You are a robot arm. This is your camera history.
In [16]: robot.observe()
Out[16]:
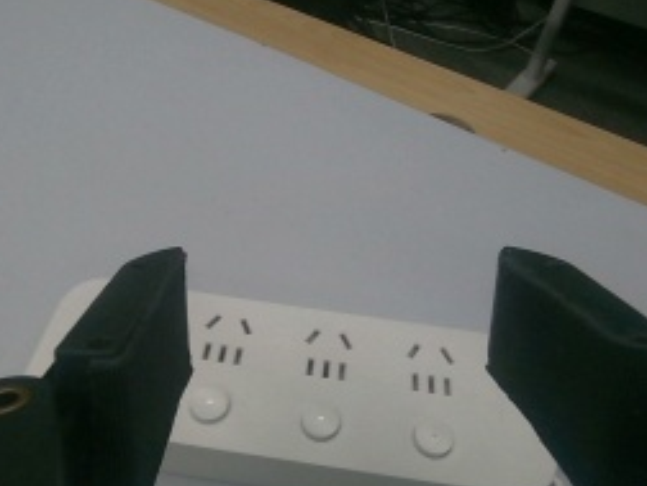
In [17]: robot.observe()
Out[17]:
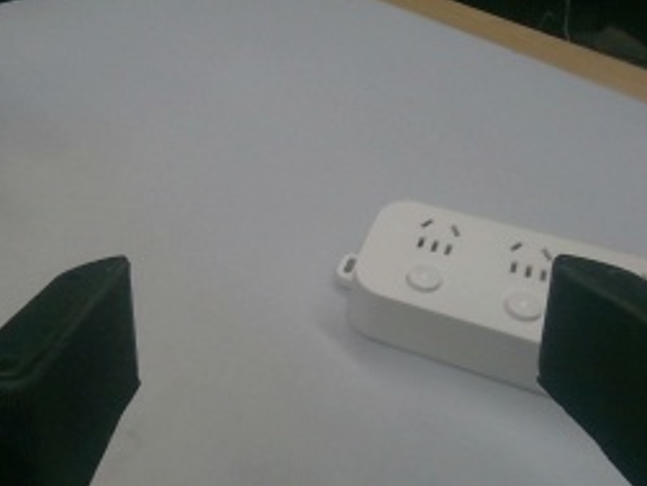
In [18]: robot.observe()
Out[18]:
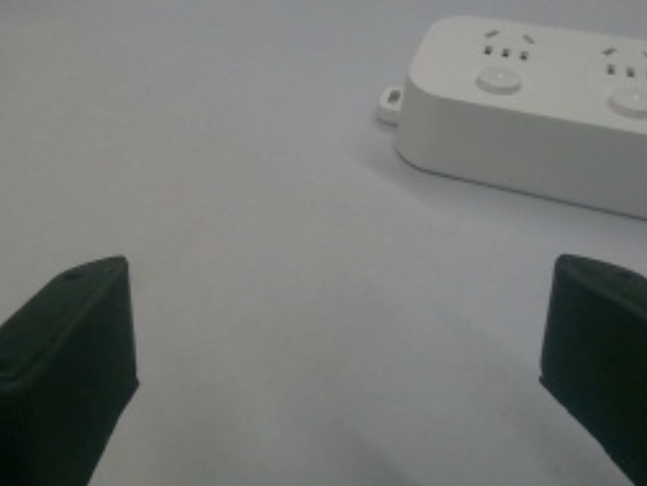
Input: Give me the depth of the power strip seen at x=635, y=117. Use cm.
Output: 17.9 cm
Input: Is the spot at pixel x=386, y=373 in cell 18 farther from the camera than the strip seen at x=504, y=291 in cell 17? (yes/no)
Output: No
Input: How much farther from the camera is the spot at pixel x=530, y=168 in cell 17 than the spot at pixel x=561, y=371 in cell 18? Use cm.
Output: 26.8 cm
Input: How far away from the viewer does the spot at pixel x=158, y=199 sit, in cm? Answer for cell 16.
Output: 31.5 cm
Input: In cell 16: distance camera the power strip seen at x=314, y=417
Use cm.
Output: 20.5 cm
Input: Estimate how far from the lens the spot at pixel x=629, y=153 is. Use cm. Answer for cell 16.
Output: 41.5 cm
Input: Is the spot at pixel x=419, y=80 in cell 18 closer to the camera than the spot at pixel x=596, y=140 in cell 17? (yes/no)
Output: Yes
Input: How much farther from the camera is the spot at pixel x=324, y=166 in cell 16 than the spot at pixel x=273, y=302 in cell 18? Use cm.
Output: 18.9 cm
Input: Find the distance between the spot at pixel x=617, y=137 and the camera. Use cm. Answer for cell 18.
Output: 17.6 cm
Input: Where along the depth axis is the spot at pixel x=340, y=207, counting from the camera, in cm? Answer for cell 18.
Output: 19.2 cm
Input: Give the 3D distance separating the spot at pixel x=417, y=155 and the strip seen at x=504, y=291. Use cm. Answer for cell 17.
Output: 15.0 cm
